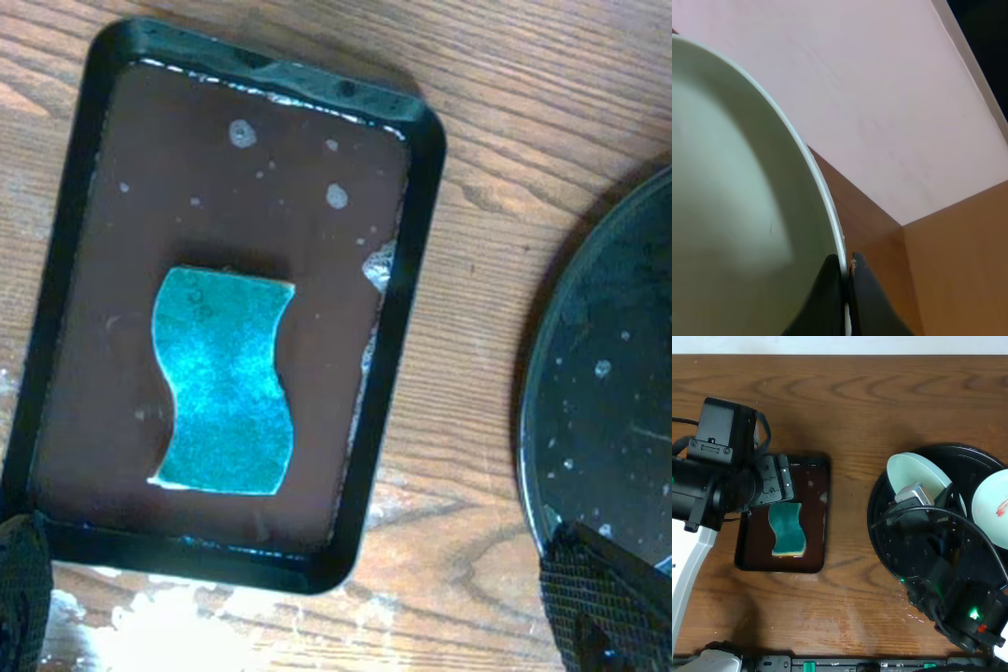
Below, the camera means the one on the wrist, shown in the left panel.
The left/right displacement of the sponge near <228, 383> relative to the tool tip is 1.5 inches left.
